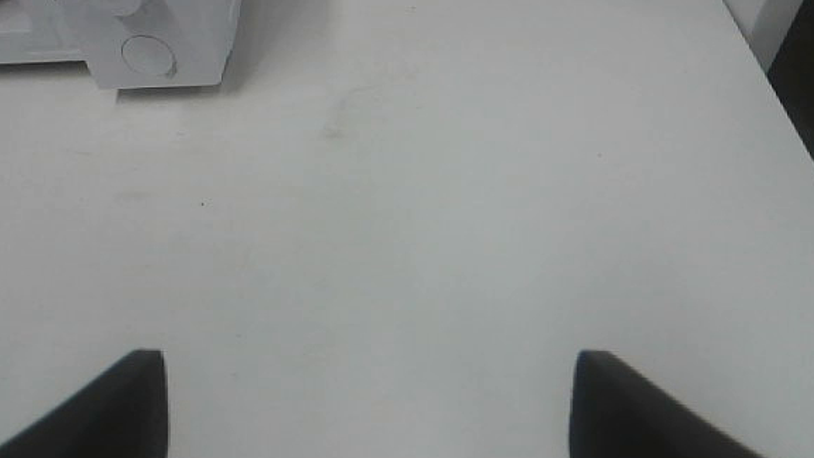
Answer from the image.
Operator: Which way should the gripper drift, right or left, to bump into the round button at [147, 52]?
A: right
B: left
Robot: B
Operator: Should someone behind the camera, looking the same way, grab the round button at [147, 52] with their right or left hand if they want to reach across their body?
A: right
B: left
Robot: A
